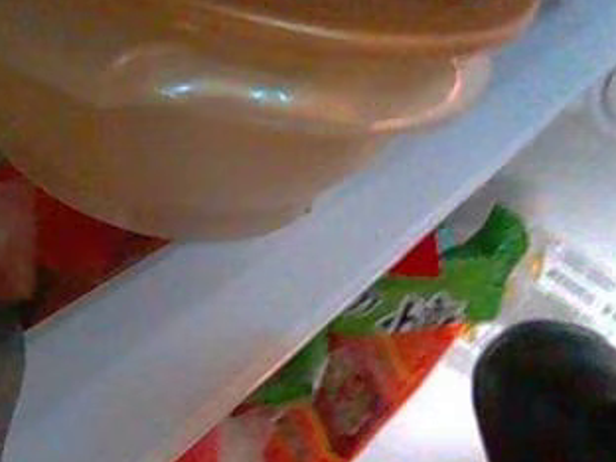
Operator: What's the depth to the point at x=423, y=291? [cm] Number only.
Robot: 38.9
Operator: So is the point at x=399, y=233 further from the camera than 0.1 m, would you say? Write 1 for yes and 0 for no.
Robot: 1
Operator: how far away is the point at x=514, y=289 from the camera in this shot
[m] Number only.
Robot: 0.483
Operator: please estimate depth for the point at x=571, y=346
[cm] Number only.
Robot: 9.4
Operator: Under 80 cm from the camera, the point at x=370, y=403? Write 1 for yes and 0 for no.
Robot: 1
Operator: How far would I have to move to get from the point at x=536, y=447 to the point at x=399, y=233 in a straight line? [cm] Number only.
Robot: 12.2
